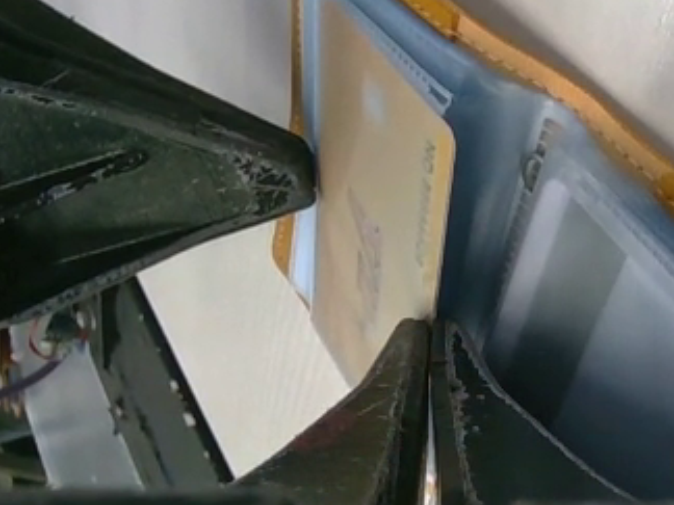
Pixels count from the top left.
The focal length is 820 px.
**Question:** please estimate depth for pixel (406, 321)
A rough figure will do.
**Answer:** Roughly 0.14 metres

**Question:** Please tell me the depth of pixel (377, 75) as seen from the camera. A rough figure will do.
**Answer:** Roughly 0.14 metres

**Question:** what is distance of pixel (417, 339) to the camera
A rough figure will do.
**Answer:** Roughly 0.13 metres

